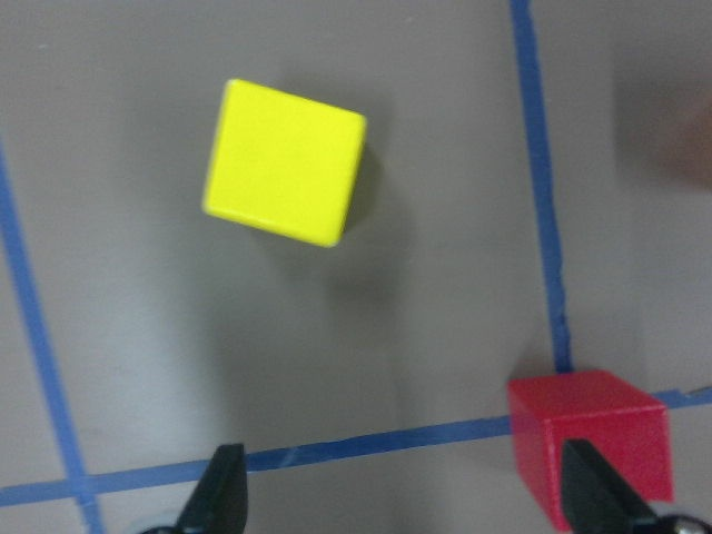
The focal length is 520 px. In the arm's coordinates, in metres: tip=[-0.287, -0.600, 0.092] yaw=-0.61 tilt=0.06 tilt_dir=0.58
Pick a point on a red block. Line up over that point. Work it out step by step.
Red block: at (594, 406)
Going straight down, the gripper lands at: (382, 378)
Gap right in the picture ≈ 0.082 m
Gap up in the picture ≈ -0.002 m
Picture right, in the arm's axes = (cos(yaw), sin(yaw)) = (cos(-0.61), sin(-0.61)) = (0.820, -0.573)
Picture up, in the arm's axes = (-sin(yaw), cos(yaw)) = (0.573, 0.820)
Move = gap right × picture right + gap up × picture up = 0.082 × (0.820, -0.573) + (-0.002) × (0.573, 0.820) = (0.066, -0.049) m
New position = tip + move = (-0.287, -0.600) + (0.066, -0.049) = (-0.221, -0.649) m
Distance to move = √(0.066² + (-0.049)²) = 0.082 m
Lined up already (within 0.02 m)? 0.082 ≥ 0.02, so no
